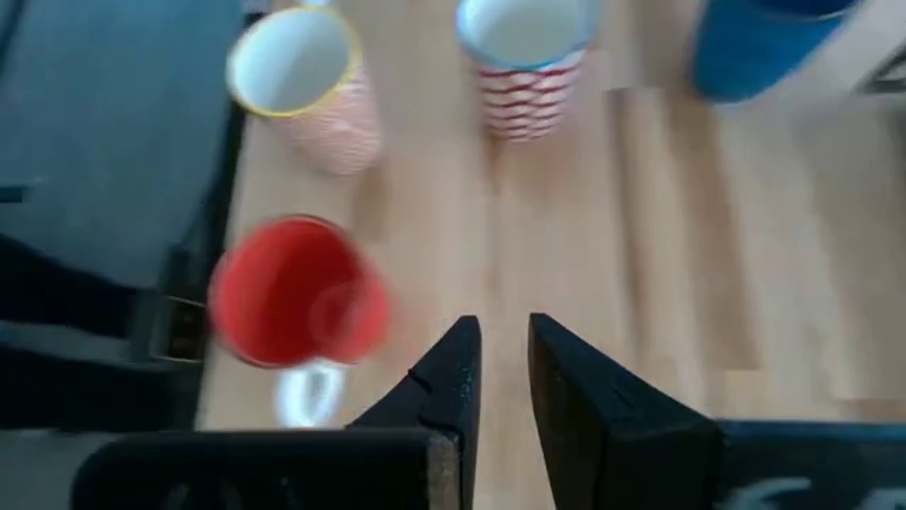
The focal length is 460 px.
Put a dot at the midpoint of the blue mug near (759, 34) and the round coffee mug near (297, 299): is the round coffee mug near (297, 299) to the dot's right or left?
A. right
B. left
B.
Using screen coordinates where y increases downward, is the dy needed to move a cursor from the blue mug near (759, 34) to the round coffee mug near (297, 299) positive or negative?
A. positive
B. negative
A.
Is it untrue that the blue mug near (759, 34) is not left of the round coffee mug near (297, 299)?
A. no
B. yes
A.
